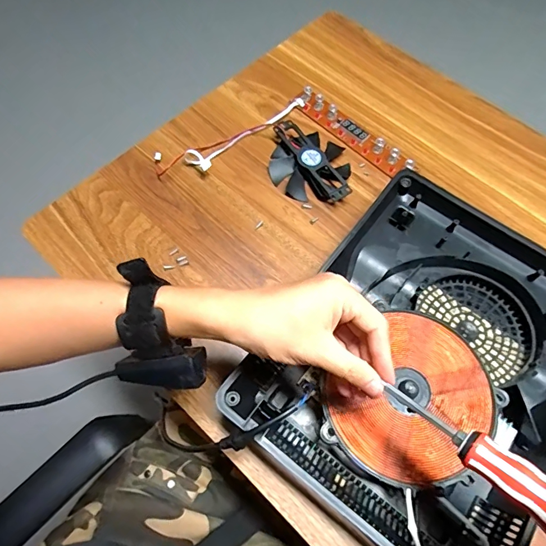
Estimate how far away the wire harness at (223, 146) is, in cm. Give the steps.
Opposite edges: (155, 172), (305, 105)
Actual span ~ 22.1 cm
Apparent span = sqrt((305 - 155)**2 + (172 - 105)**2) = 164 px
Focal length ~ 420 px
Distance from the camera = focal length * actual span / apparent span = 420 * 22.1 / 164 = 56.6 cm
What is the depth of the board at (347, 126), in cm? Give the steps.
Opposite edges: (302, 89), (413, 170)
Actual span ~ 18.9 cm
Apparent span = sqrt((413 - 302)**2 + (170 - 89)**2) = 137 px
Distance from the camera = focal length * actual span / apparent span = 420 * 18.9 / 137 = 57.9 cm
